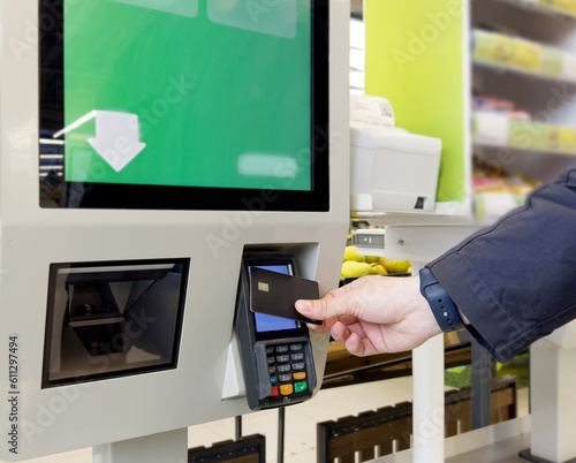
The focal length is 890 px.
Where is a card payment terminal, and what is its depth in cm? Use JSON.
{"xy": [272, 344], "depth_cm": 102.0}
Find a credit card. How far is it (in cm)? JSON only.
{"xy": [280, 294], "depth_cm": 102.5}
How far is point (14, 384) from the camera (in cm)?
91.5
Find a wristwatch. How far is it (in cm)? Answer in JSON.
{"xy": [440, 302], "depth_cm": 99.7}
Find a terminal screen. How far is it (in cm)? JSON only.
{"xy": [272, 320], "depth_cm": 103.9}
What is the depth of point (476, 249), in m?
0.96
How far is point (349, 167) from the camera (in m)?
1.11
